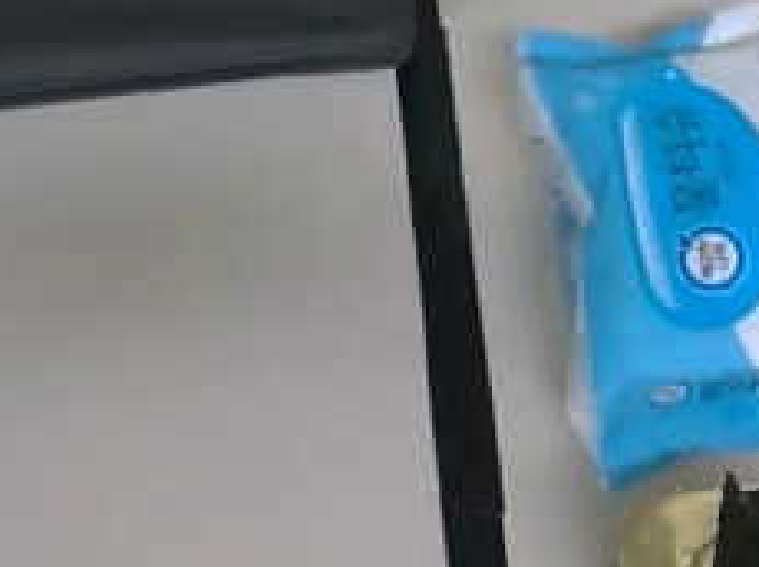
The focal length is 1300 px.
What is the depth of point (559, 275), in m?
0.433
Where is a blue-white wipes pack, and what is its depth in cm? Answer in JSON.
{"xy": [714, 331], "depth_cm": 37.2}
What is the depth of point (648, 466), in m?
0.392
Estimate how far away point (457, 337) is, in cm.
42.9
